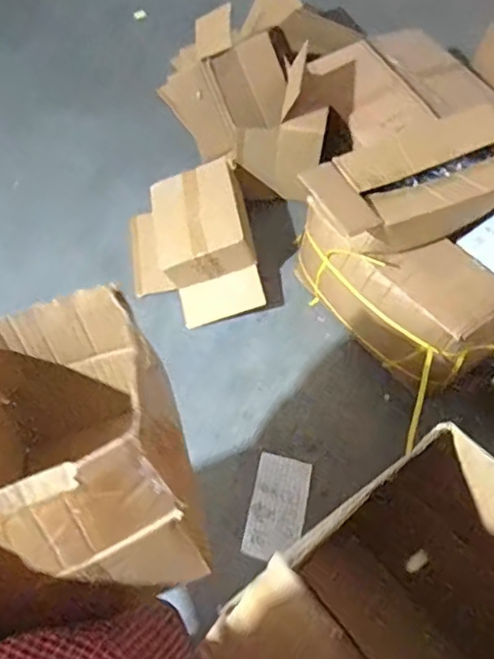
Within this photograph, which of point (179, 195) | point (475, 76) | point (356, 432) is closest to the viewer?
point (356, 432)

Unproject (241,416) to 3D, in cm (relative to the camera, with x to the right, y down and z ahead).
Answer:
(-1.5, 21.4, 143.4)

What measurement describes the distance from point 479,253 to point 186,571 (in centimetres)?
95.9

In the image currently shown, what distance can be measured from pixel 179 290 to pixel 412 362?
2.051ft

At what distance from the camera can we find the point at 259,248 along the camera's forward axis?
1.74 meters

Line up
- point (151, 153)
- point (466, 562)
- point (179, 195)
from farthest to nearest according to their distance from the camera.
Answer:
point (151, 153) → point (179, 195) → point (466, 562)

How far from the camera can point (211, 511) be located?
1409 millimetres

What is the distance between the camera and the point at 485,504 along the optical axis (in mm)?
678

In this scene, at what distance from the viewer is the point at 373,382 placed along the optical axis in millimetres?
1467

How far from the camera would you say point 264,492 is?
1322 mm

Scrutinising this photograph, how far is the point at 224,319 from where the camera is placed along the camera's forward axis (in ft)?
5.09

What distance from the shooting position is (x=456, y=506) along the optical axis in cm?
75.2

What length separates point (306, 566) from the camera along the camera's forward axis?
79.2 cm

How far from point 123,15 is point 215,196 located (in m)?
1.29

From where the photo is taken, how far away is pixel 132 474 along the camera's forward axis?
575 mm

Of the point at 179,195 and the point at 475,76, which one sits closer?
the point at 179,195

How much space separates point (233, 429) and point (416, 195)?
69.5 centimetres

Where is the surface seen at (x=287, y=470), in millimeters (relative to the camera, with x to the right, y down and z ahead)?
(90, 320, 1337)

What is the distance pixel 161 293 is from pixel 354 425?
607 millimetres

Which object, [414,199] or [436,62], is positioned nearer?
[414,199]

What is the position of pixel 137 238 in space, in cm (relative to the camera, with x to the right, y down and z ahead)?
(-32.4, -27.0, 164.4)

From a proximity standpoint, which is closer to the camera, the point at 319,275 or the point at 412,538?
the point at 412,538
